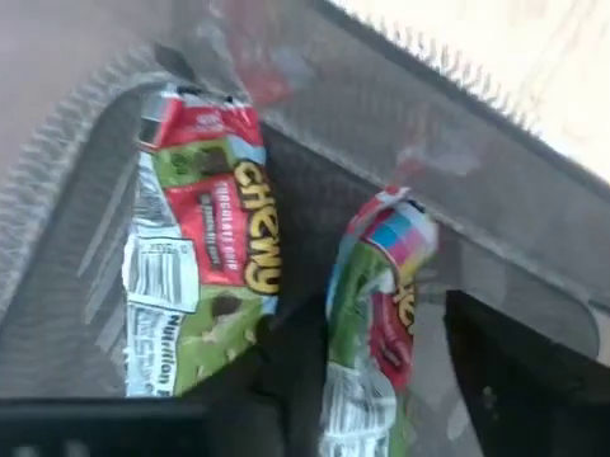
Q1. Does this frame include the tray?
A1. yes

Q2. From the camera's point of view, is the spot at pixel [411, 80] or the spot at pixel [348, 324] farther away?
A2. The spot at pixel [411, 80], by depth.

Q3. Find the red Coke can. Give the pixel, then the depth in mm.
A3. I can't find the red Coke can in this picture.

